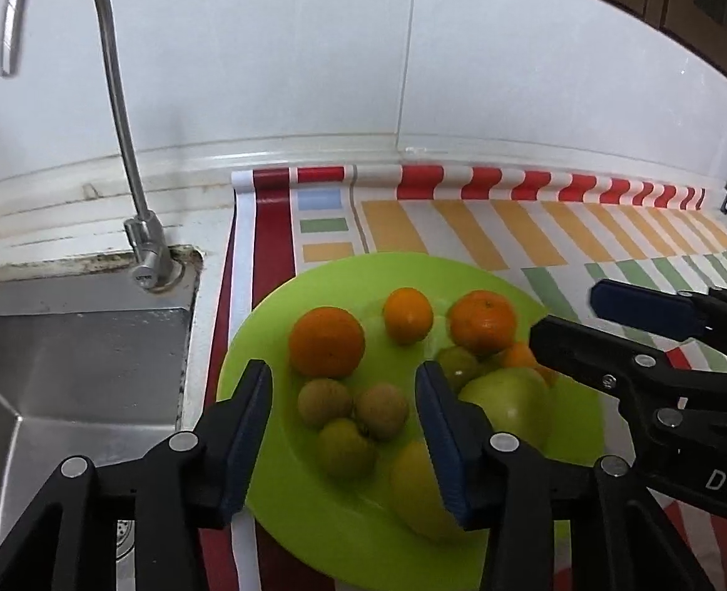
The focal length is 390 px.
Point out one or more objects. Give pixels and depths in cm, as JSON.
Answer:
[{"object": "steel sink", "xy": [35, 379], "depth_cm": 20.8}, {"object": "curved tap", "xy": [107, 37], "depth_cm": 14.9}, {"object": "green apple", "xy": [510, 400], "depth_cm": 16.3}, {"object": "yellow-green fruit", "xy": [420, 491], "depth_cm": 13.7}, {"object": "large orange", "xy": [326, 341], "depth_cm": 19.2}, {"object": "lime-green plate", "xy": [279, 510], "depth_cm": 14.4}]

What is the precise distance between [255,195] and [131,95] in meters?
0.152

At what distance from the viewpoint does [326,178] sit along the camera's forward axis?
1.084ft

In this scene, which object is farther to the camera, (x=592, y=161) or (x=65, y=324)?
(x=592, y=161)

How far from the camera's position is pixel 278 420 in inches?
7.13

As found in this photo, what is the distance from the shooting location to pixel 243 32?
24.5 cm

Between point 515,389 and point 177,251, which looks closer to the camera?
point 515,389

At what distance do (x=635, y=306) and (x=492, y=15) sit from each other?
0.288 m

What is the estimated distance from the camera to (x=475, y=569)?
0.131 meters

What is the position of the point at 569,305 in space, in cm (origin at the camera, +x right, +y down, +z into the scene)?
(16.8, 1.0, 28.2)

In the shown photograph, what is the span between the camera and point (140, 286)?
0.277m

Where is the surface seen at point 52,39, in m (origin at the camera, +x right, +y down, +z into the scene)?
(-0.266, -0.217, 0.190)

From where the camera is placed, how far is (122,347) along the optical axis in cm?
24.1

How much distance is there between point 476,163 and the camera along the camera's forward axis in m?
0.359

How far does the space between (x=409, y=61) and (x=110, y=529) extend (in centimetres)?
35.9

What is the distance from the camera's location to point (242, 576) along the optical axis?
135mm

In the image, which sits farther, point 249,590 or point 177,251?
point 177,251

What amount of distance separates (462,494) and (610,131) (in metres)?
0.484
